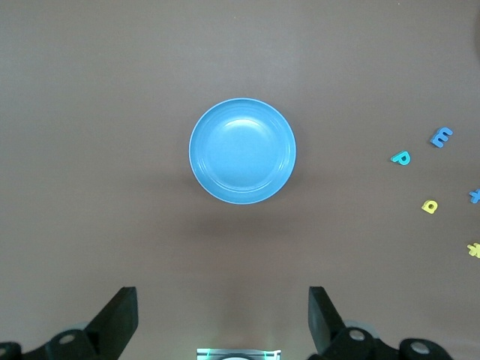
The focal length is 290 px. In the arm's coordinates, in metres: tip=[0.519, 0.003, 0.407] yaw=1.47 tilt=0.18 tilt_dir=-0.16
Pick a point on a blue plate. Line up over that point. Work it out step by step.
Blue plate: at (241, 150)
Going straight down, the gripper lands at: (239, 158)
Offset right in the picture ≈ 0.005 m
Offset up in the picture ≈ 0.016 m
Picture right, in the arm's axes = (cos(yaw), sin(yaw)) = (cos(1.47), sin(1.47)) = (0.101, 0.995)
Picture up, in the arm's axes = (-sin(yaw), cos(yaw)) = (-0.995, 0.101)
Move = offset right · picture right + offset up · picture up = 0.005 · (0.101, 0.995) + 0.016 · (-0.995, 0.101) = (-0.015, 0.007) m
New position = tip + move = (0.519, 0.003) + (-0.015, 0.007) = (0.504, 0.010) m
Distance to move = √((-0.015)² + 0.007²) = 0.017 m
Lined up before the move (within 0.02 m)? 0.017 < 0.02, so yes
